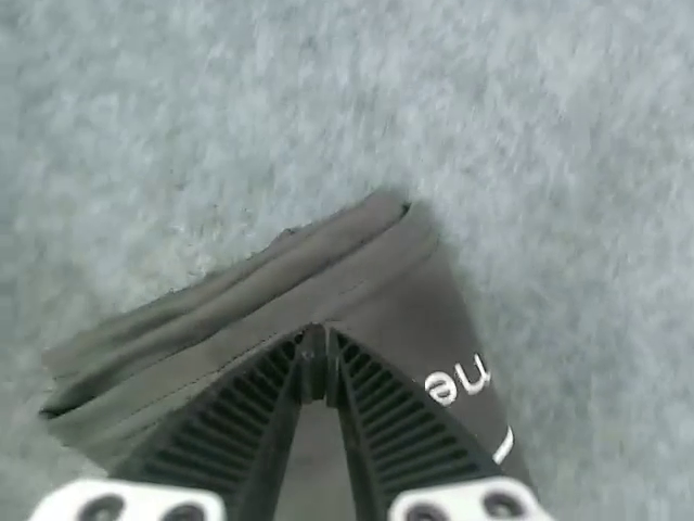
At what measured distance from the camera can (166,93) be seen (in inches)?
6.98

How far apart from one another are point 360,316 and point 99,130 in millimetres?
116

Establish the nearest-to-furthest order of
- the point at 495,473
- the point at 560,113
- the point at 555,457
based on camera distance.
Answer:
the point at 495,473 → the point at 560,113 → the point at 555,457

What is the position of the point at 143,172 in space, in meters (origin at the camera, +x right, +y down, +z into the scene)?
(-0.079, -0.033, 0.181)

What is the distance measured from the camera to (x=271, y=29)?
0.586 feet

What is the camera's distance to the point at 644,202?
8.33 inches

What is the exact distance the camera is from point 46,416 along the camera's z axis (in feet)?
0.626

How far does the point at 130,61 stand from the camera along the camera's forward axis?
17.3 centimetres

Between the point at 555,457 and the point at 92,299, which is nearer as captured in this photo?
the point at 92,299

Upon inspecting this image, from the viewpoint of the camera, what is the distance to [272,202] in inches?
7.48

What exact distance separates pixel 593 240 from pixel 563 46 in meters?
0.081

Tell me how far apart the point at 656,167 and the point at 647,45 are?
0.164 ft

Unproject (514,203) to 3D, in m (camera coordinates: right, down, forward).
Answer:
(0.066, -0.024, 0.204)

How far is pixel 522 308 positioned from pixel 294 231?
105 mm

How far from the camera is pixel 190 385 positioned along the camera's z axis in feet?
0.593

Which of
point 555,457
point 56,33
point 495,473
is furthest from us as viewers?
point 555,457

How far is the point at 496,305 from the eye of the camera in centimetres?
21.2

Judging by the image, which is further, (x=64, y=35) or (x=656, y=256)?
(x=656, y=256)

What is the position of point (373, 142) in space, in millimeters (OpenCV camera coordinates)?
(6, -46, 192)

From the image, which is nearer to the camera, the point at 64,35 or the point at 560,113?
the point at 64,35

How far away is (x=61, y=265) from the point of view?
184mm

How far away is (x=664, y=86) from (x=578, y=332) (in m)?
0.109

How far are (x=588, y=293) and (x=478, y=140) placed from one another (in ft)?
0.278
